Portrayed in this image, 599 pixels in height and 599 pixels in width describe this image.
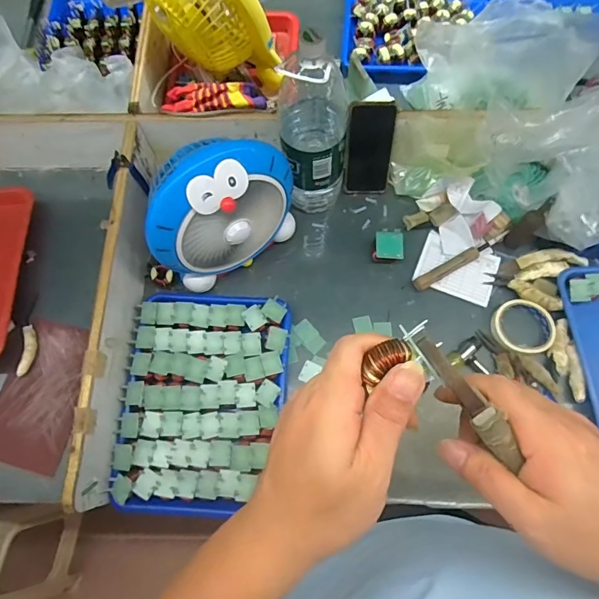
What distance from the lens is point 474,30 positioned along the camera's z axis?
0.70 m

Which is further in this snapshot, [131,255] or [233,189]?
[131,255]

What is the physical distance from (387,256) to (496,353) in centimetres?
23.6

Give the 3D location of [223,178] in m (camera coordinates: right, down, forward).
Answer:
(-0.100, -0.159, 0.575)

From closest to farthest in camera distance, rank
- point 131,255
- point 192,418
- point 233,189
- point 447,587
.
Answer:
point 447,587 → point 233,189 → point 192,418 → point 131,255

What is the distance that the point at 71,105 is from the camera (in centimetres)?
74.5

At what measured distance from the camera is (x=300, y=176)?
715 millimetres

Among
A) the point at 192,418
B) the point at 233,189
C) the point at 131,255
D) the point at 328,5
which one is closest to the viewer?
the point at 233,189

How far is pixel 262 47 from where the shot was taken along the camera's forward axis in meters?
0.78

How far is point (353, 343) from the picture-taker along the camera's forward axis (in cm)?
26.4

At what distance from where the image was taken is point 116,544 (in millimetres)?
1407

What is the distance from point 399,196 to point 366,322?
0.842 feet

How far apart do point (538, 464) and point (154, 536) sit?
153.8cm

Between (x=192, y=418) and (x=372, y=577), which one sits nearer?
(x=372, y=577)

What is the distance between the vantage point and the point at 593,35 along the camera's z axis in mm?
658

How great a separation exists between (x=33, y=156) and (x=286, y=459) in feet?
2.86

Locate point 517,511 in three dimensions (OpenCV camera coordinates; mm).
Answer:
(125, 122, 252)

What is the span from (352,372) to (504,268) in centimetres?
61.8

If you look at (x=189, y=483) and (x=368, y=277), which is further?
(x=368, y=277)

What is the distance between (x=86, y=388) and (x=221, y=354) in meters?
0.20

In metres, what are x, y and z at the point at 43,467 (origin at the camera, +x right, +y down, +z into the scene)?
(-0.404, 0.265, 0.693)

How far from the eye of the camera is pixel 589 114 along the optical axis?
566 mm

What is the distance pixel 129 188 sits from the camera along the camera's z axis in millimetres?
717
